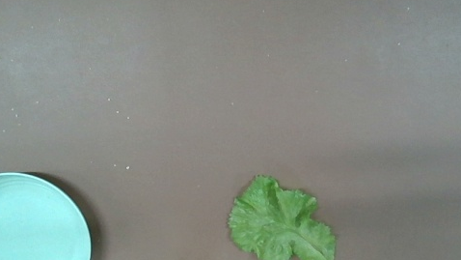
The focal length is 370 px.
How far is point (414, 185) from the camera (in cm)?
52.5
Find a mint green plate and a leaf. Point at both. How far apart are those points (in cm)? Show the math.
Mint green plate: at (15, 235), depth: about 52.7 cm
Leaf: at (273, 227), depth: about 52.3 cm
Difference in the image plane: about 36.6 cm
Depth difference = 52.7 - 52.3 = 0.4 cm
Straight-line distance = sqrt(difference in the image plane^2 + depth difference^2) = sqrt(36.6^2 + 0.4^2) = 36.6 cm
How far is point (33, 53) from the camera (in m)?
0.491
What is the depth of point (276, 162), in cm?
51.9
